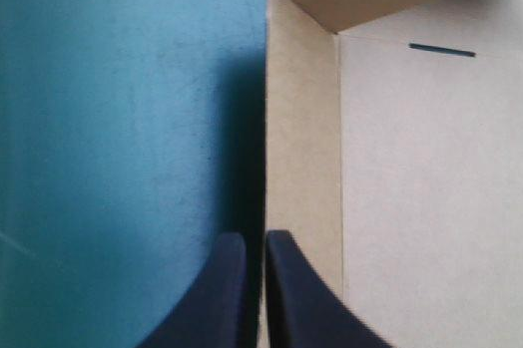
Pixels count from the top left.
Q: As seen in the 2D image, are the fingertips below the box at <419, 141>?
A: Yes.
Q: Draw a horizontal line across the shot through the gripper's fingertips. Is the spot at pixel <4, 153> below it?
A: No.
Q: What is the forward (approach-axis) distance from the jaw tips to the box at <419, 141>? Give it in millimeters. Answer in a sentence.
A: In the pointing direction, the distance still to close between the jaws and the box at <419, 141> is 243 mm.
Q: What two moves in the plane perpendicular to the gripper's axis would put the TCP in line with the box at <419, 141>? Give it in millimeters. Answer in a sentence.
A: The alignment correction needed for the box at <419, 141> in gripper coordinates is 127 mm right and 61 mm down.
